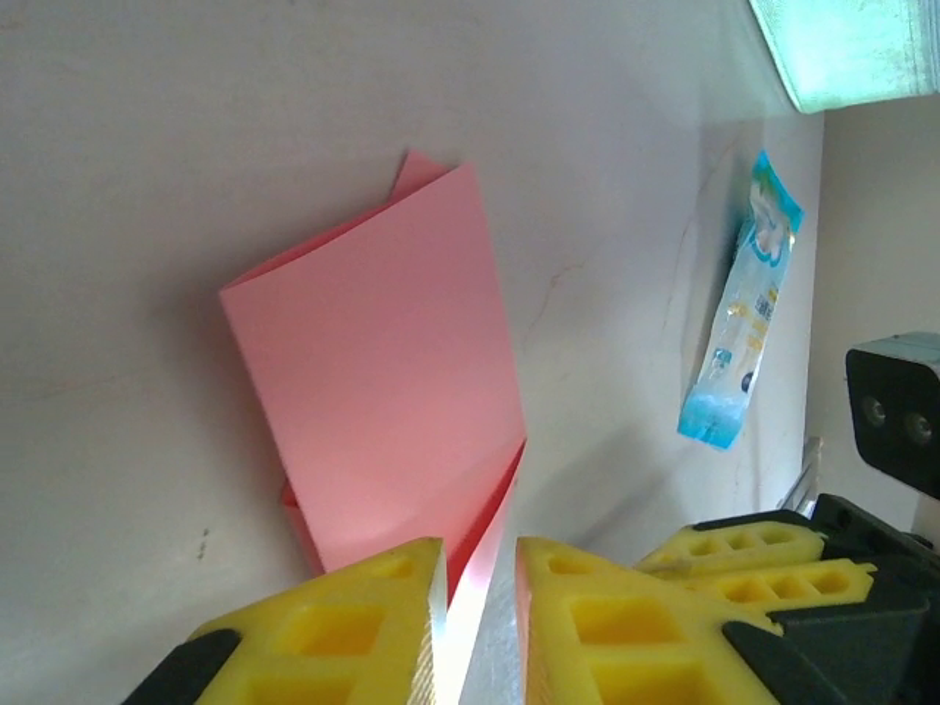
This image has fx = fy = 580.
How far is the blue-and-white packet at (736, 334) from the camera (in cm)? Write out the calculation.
True size ≈ 17.8 cm
Opposite edges: (704, 443), (781, 182)
Size in the image = √((781 - 704)² + (443 - 182)²) = 272 px
Depth = focal length · true size / size in the image = 580 · 17.8 / 272 = 38.0 cm
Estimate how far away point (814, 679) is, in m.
0.055
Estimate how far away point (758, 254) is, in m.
0.345
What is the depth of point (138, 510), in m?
0.119
